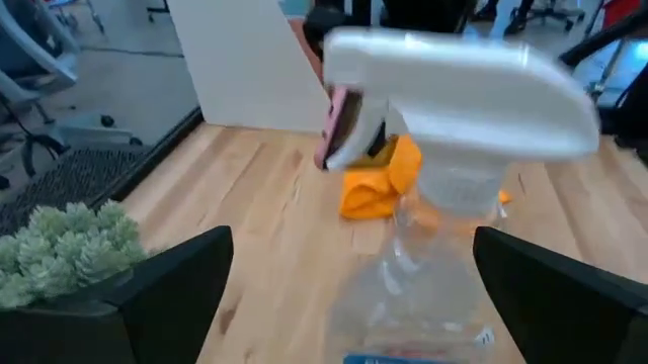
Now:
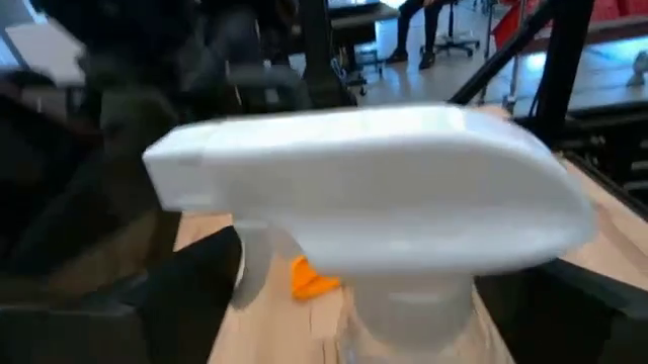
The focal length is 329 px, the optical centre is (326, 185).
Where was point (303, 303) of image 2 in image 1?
[350, 221]
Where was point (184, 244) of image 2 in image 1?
[253, 149]
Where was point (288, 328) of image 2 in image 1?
[334, 236]
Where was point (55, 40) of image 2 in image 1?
out of view
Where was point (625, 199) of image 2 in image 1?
out of view
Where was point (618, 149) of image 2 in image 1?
out of view
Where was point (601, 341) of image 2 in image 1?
on the gripper
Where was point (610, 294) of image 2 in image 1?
on the gripper
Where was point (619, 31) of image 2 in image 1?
out of view
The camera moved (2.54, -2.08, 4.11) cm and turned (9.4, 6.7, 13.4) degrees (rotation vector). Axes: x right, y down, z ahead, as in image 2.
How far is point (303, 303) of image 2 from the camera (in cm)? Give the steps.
Match in image 1: (350, 221)
Lens distortion: small
With the camera's turn undone = (350, 221) rotated by (-9.4, -6.7, -13.4) degrees = (326, 274)
Shift in y = 274 - 303 = -29 px
Pixels from centre = 274 - 185 = 89 px
Depth = (focal length * move down - pixels from centre * move ahead) / shift = (329 * (-2.08) - 89 * 4.11) / (-29) = (-684.32 - 365.79) / (-29) = -1050.11 / (-29) = 36.2 cm
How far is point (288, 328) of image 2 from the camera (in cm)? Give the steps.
Match in image 1: (334, 236)
Lens distortion: small
With the camera's turn undone = (334, 236) rotated by (-9.4, -6.7, -13.4) degrees = (314, 294)
Shift in y = 294 - 328 = -34 px
Pixels from centre = 294 - 185 = 109 px
Depth = (focal length * move down - pixels from centre * move ahead) / shift = (329 * (-2.08) - 109 * 4.11) / (-34) = (-684.32 - 447.99) / (-34) = -1132.31 / (-34) = 33.3 cm
